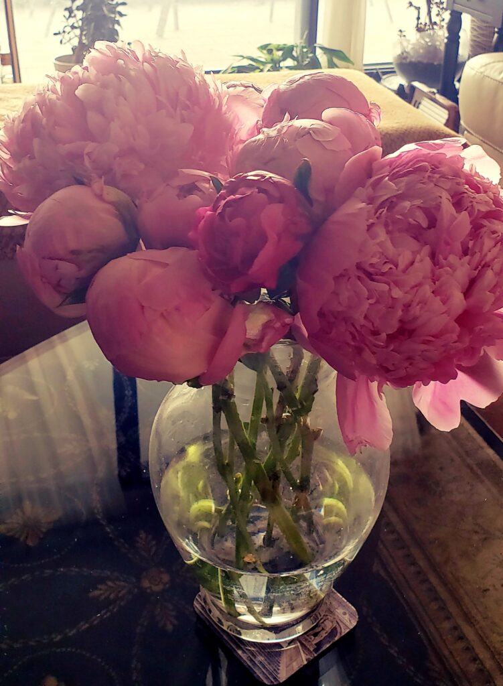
- Between the plant in background at (287, 57) and the glass vase at (264, 491), what's the distance, in centimetres? Just the number.
= 258.1
- Which would the camera see as farther away: the glass vase at (264, 491) or the pink peony flower at (165, 317)?
= glass vase
- For my lab report, what is the width of the green flower stem at (229, 477), in centimetres? Just the number.
= 0.8
- will need to grip the glass vase at (264, 491), how wide is it
(in centimetres) Just the number.
= 17.0
- Measure the width of the pink peony flower at (165, 317) from the image. (in centimetres) Just the number.
= 9.2
- Is the green flower stem at (229, 477) or the plant in background at (287, 57) the nearer one?
= green flower stem
